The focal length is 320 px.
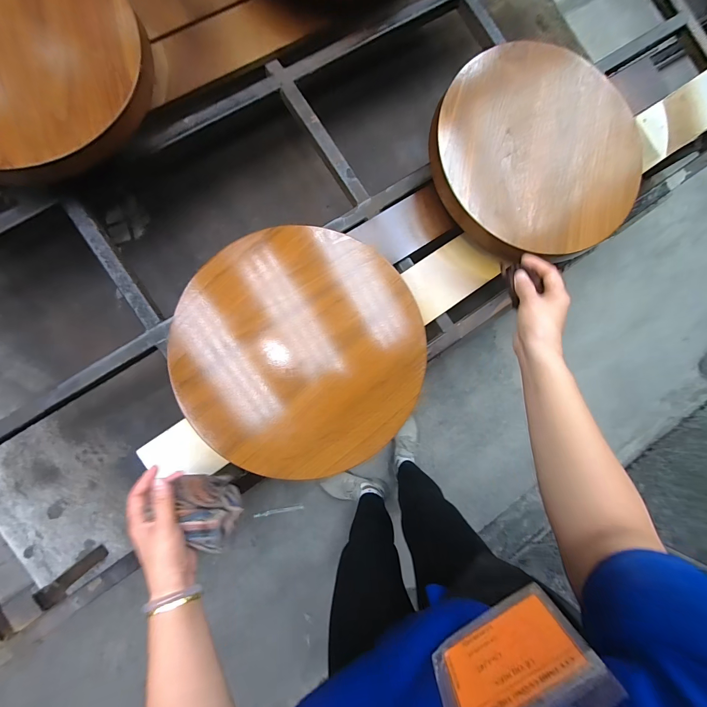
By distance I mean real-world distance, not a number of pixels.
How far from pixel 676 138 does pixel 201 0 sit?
107.6 centimetres

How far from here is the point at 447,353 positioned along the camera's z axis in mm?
1320

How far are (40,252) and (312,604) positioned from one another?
4.495 feet

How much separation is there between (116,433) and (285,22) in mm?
992

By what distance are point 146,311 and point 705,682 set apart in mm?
758

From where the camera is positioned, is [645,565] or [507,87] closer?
[645,565]

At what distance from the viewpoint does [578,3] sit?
151.2 centimetres

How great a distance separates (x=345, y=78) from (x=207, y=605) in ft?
6.00

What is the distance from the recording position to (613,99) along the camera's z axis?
24.36 inches

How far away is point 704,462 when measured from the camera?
1032 mm

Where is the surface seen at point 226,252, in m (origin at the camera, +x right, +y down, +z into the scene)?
(-0.202, -0.161, 0.505)

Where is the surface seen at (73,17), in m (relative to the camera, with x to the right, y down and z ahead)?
(-0.449, -0.540, 0.509)

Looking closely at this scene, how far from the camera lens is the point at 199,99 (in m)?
0.63

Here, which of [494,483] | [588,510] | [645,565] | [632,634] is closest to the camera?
[632,634]

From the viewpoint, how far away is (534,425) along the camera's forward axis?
41.9cm

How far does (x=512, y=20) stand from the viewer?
96.4 centimetres

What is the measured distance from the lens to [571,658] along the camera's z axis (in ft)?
0.64

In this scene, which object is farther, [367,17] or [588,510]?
[367,17]

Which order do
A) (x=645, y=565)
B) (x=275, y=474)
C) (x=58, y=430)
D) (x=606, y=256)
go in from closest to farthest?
(x=645, y=565) < (x=275, y=474) < (x=58, y=430) < (x=606, y=256)

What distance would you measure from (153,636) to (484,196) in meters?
0.81

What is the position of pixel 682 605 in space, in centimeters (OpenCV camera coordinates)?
(22.9, 17.5, 22.0)

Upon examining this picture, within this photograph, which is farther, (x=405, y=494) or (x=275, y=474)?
(x=405, y=494)

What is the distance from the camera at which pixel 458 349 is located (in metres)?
1.31
